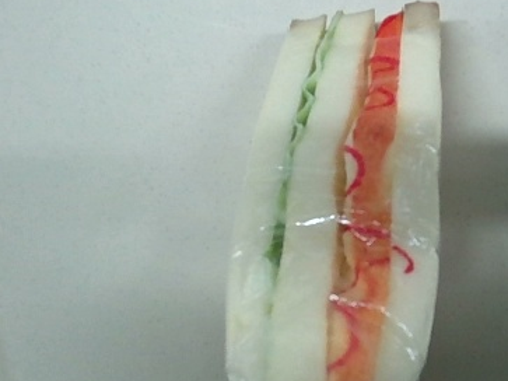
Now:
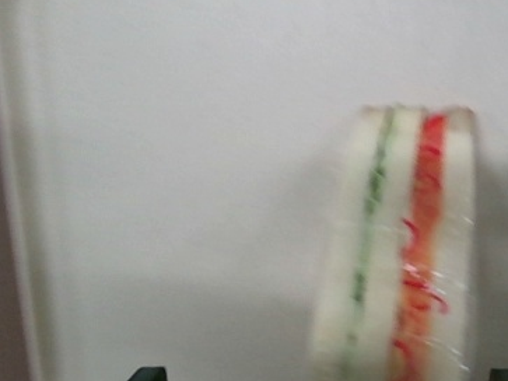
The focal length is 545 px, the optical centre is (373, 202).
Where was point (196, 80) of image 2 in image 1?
[89, 11]
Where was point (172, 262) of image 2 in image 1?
[94, 241]
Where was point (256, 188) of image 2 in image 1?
[180, 139]
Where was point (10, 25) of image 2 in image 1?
out of view
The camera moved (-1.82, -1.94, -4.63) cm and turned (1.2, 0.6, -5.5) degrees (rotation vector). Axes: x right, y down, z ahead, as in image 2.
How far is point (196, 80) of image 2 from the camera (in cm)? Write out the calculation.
Same point in image 1: (89, 11)
Lens distortion: small
With the camera's turn undone = (89, 11) rotated by (-1.2, -0.6, 5.5) degrees = (103, -4)
Disparity in x = 103 - 196 = -93 px
Pixels from centre = 103 - 373 = -270 px
Depth = (focal length * move right - pixels from centre * move ahead) / disparity = (545 * (-1.82) - (-270) * (-4.63)) / (-93) = (-991.9 - 1250.1) / (-93) = -2242 / (-93) = 24.1 cm
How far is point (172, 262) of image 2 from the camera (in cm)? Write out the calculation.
Same point in image 1: (94, 241)
Lens distortion: small
With the camera's turn undone = (94, 241) rotated by (-1.2, -0.6, 5.5) degrees = (83, 225)
Disparity in x = 83 - 172 = -89 px
Pixels from centre = 83 - 373 = -290 px
Depth = (focal length * move right - pixels from centre * move ahead) / disparity = (545 * (-1.82) - (-290) * (-4.63)) / (-89) = (-991.9 - 1342.7) / (-89) = -2334.6 / (-89) = 26.2 cm
